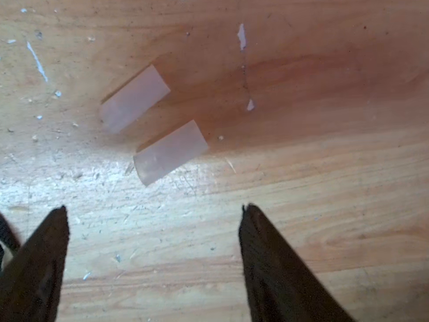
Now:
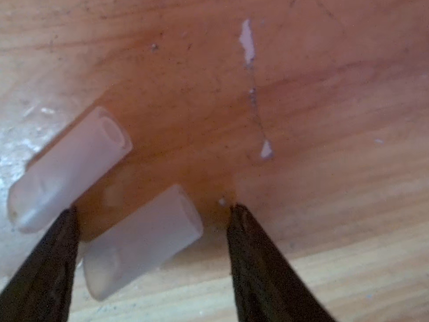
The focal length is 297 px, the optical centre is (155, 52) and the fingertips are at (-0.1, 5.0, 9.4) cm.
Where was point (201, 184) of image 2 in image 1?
[209, 122]
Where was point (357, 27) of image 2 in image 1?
[305, 34]
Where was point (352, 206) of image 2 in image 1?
[304, 150]
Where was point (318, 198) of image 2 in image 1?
[282, 142]
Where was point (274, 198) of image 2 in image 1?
[254, 139]
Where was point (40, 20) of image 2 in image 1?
[124, 12]
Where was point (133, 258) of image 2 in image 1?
[165, 164]
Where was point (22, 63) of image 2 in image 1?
[110, 36]
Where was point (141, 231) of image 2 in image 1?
[170, 148]
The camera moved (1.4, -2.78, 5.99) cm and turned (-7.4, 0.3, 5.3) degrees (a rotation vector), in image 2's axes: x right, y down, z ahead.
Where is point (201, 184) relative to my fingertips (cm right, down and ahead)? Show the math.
Same point in image 1: (209, 122)
Lens distortion: small
Without the rotation = (209, 122) rotated by (7.4, -0.3, -5.3) degrees = (211, 77)
Shift in y = 77 - 184 = -107 px
Pixels from centre = 77 - 52 = 25 px
Depth = (focal length · move down - pixels from centre · move ahead) / shift = (297 · (-2.78) - 25 · 5.99) / (-107) = (-825.66 - 149.75) / (-107) = -975.41 / (-107) = 9.1 cm
Right of the camera ≈ 1.4 cm
Down from the camera ≈ 3.8 cm
From the fingertips = (right, down, depth) - fingertips = (1.4, 3.8, 9.1) - (-0.1, 5.0, 9.4) = (1.5, -1.2, -0.3) cm
Is that point where the fingertips would close? maybe
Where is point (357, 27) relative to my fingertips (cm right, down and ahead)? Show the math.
Same point in image 1: (305, 34)
Lens distortion: small
Without the rotation = (305, 34) rotated by (7.4, -0.3, -5.3) degrees = (302, -19)
Shift in x = 302 - 357 = -55 px
Pixels from centre = 302 - 155 = 147 px
Depth = (focal length · move right - pixels from centre · move ahead) / shift = (297 · 1.4 - 147 · 5.99) / (-55) = (415.8 - 880.53) / (-55) = -464.73 / (-55) = 8.4 cm
Right of the camera = (x - centre x) · depth / focal length = (357 - 155) · 8.4 / 297 = 5.7 cm
Down from the camera = (y - centre y) · depth / focal length = (27 - 52) · 8.4 / 297 = -0.7 cm
From the fingertips = (right, down, depth) - fingertips = (5.7, -0.7, 8.4) - (-0.1, 5.0, 9.4) = (5.8, -5.7, -1.0) cm
Is that point where the fingertips would close? no
